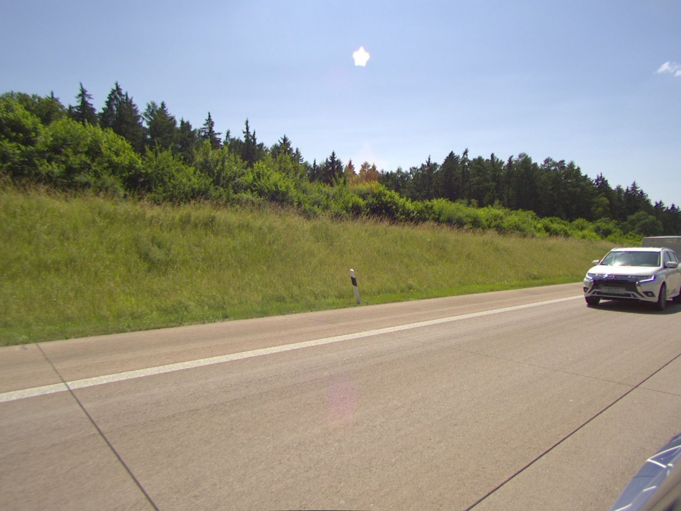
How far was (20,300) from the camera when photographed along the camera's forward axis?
9235 millimetres

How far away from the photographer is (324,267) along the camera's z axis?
16.5 meters

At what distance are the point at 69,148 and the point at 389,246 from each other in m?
14.8

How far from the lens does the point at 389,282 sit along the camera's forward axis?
16.8 m

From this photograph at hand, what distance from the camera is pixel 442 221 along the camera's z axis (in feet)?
107

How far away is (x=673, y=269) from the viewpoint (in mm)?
12157

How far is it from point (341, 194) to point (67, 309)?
72.8 ft

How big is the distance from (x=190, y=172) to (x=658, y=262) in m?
18.8

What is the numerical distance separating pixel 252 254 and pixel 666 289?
12626 millimetres

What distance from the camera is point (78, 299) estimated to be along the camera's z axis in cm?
1002

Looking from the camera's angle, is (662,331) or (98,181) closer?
(662,331)

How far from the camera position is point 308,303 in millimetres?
11329

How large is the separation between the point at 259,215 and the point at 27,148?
30.3ft

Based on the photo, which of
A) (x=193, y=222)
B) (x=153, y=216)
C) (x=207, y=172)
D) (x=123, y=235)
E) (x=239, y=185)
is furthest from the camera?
(x=239, y=185)

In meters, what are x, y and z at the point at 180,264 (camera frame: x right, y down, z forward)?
(-5.14, 0.27, 13.32)

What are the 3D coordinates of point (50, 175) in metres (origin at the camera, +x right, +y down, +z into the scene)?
(-11.41, -3.02, 16.05)

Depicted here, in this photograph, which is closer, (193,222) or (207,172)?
(193,222)

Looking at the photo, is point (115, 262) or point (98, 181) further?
point (98, 181)

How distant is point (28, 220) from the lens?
1208 centimetres

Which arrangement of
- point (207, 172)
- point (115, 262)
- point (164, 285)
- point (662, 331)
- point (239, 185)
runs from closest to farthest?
point (662, 331)
point (164, 285)
point (115, 262)
point (207, 172)
point (239, 185)

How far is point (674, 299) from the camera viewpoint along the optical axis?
13.9 meters

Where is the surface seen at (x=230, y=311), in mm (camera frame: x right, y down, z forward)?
(-2629, 1285, 9969)

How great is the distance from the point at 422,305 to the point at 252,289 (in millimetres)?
5245
